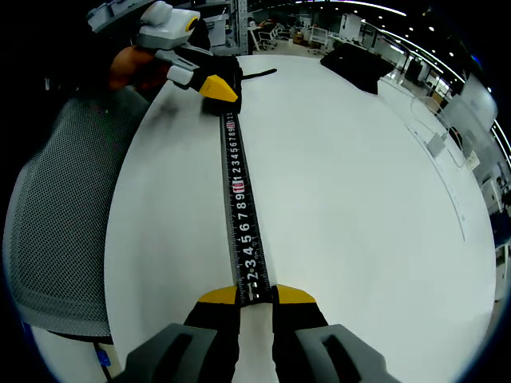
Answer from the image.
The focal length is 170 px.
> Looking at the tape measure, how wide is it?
25 mm
